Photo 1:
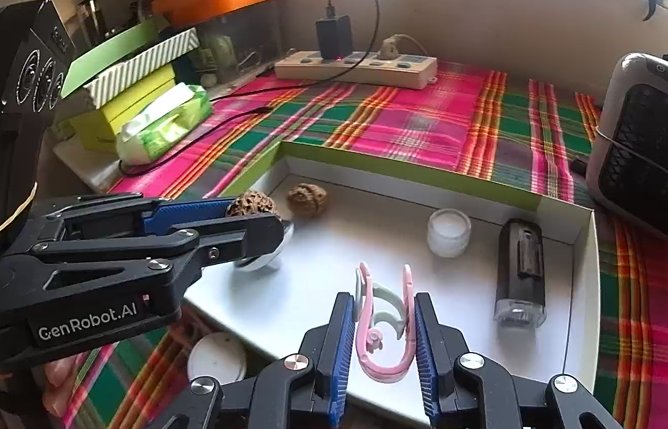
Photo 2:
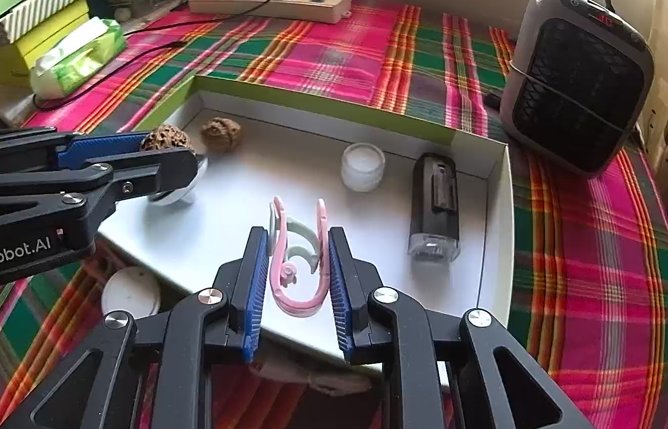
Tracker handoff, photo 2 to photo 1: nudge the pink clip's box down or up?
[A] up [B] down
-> [B]
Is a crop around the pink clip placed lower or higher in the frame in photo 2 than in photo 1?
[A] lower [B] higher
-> [B]
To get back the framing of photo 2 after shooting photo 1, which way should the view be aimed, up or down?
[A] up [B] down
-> [B]
